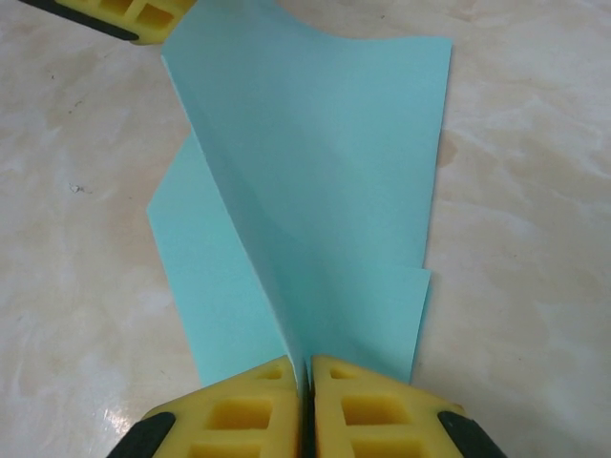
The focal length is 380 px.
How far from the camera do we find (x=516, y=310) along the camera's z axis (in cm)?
9.7

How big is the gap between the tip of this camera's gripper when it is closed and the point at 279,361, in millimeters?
12

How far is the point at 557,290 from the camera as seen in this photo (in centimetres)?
9.7

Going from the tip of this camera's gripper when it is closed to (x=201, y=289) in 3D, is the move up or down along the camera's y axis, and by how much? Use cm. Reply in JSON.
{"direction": "up", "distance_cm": 1.8}

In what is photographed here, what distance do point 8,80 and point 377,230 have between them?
0.228 metres

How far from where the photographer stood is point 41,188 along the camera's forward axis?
15.6 cm

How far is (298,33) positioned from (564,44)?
11.0 cm

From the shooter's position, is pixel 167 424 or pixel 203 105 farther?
pixel 203 105

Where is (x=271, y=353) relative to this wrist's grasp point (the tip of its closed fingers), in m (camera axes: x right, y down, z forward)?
(-0.010, -0.002, 0.009)

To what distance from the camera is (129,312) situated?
118 millimetres

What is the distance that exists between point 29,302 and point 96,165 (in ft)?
0.199

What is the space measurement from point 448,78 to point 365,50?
1.48 inches

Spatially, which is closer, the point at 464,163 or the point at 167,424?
the point at 167,424

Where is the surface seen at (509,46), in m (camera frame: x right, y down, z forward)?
(0.080, -0.074, 0.146)

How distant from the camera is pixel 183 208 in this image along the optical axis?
13.5cm

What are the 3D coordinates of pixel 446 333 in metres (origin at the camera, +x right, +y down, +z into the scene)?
(0.036, 0.026, 0.097)

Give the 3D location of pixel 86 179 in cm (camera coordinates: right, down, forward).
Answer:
(-9.0, -2.2, 15.4)

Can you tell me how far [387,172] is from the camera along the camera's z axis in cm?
12.4

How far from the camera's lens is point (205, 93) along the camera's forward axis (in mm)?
166

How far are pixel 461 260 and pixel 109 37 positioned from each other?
0.732 ft

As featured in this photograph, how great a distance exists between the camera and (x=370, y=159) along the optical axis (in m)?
0.128

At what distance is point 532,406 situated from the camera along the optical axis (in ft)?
0.280

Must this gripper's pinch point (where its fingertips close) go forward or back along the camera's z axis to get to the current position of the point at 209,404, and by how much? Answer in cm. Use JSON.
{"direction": "back", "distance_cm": 2.6}

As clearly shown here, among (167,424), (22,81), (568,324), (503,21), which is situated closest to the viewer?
(167,424)

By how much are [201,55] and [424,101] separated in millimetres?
112

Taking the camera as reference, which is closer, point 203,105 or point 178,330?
point 178,330

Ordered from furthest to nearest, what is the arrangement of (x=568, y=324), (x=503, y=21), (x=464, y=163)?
1. (x=503, y=21)
2. (x=464, y=163)
3. (x=568, y=324)
